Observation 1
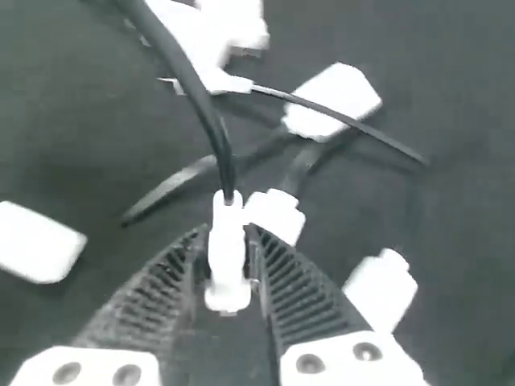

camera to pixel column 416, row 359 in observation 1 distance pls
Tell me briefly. Somewhere near 22.6 centimetres.
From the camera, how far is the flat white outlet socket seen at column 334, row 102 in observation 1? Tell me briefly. Estimated at 24.3 centimetres.
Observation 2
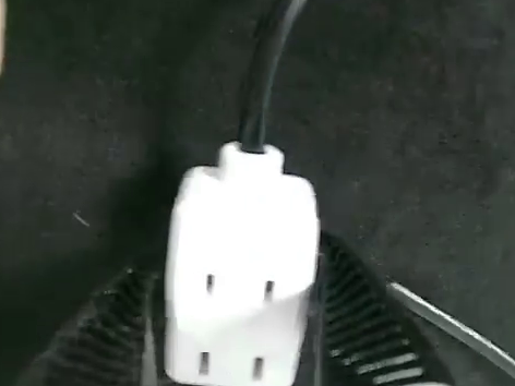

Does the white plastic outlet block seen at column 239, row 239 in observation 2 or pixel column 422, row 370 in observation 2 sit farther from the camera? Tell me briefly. The white plastic outlet block seen at column 239, row 239 in observation 2 is further away.
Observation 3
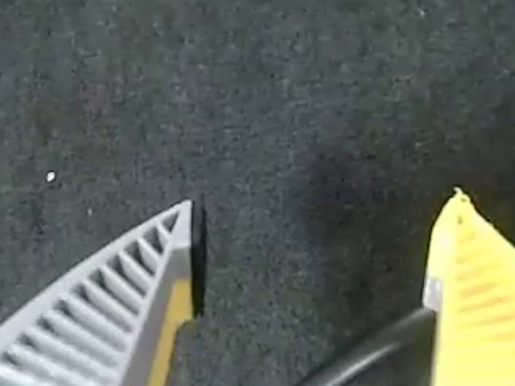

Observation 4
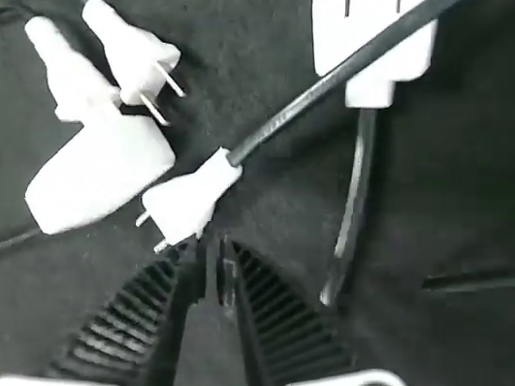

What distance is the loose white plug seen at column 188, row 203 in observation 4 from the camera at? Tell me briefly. 14.3 centimetres or so.
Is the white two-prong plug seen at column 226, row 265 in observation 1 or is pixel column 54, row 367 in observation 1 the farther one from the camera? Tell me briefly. The white two-prong plug seen at column 226, row 265 in observation 1.
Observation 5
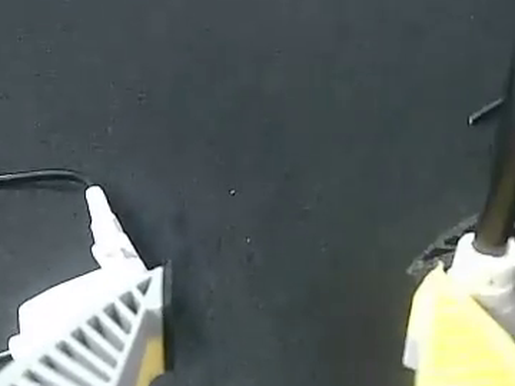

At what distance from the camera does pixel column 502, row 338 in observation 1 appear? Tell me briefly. Approximately 23.3 centimetres.
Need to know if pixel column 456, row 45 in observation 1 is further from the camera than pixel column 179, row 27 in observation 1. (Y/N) Y
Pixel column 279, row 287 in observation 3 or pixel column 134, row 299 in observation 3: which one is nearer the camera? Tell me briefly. Pixel column 134, row 299 in observation 3 is closer.
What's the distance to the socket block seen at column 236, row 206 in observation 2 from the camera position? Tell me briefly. About 10.9 centimetres.
